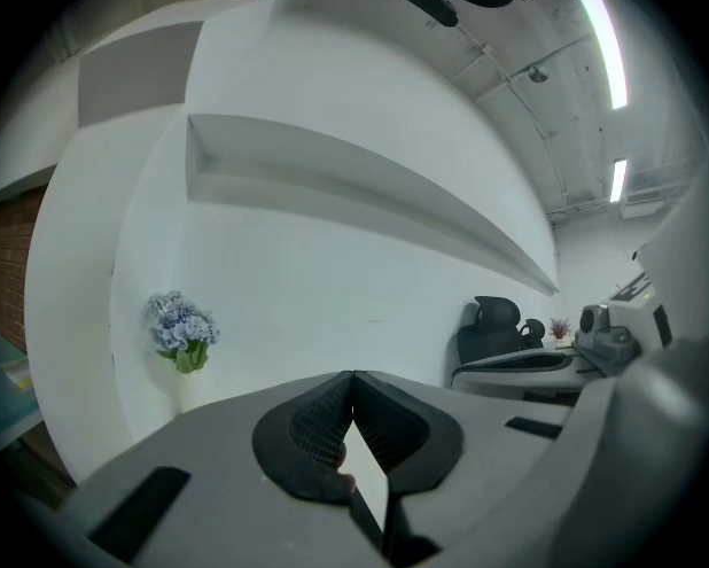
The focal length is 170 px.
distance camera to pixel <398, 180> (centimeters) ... 49.0
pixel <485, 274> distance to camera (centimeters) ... 86.8
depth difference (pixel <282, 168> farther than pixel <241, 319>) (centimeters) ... 5.9
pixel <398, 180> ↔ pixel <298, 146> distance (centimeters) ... 30.8
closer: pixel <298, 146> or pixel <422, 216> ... pixel <298, 146>
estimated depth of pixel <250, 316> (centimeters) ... 38.7
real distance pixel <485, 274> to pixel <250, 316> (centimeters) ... 113.4
